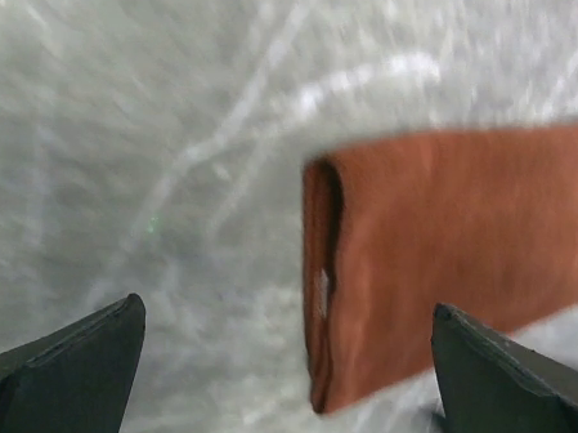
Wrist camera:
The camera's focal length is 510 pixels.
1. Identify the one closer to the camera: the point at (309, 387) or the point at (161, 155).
The point at (161, 155).
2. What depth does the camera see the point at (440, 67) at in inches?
11.4 inches.
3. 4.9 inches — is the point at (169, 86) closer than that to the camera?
No.
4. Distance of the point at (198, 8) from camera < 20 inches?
Yes.
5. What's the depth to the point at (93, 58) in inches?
7.6 inches.
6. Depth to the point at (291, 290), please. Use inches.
10.5 inches.
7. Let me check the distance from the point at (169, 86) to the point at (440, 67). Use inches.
6.3 inches.
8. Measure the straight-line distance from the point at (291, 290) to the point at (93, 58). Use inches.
5.6 inches.
